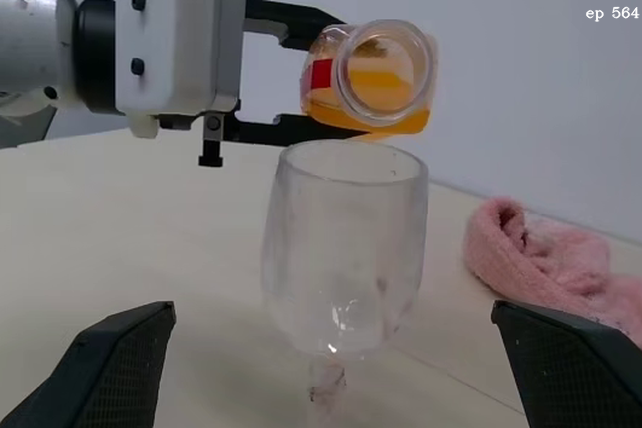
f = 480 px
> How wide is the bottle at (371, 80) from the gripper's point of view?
Just about 5.5 cm.
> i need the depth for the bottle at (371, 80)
Its depth is about 18.5 cm.
